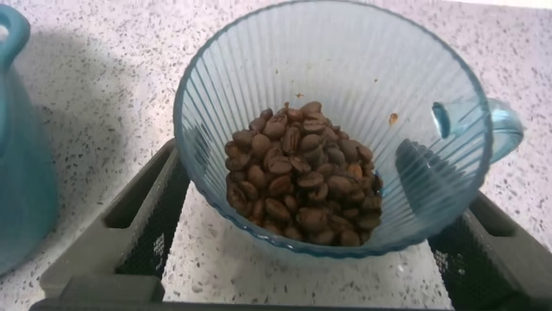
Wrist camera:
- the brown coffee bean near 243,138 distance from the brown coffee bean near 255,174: 1.7 centimeters.
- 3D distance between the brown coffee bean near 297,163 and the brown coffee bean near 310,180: 0.8 centimeters.
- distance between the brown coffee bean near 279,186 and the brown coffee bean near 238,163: 2.0 centimeters.
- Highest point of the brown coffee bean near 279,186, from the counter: 6.2 centimeters.
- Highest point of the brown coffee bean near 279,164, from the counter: 6.5 centimeters.
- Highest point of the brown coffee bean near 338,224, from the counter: 5.6 centimeters.
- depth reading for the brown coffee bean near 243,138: 12.2 centimeters.
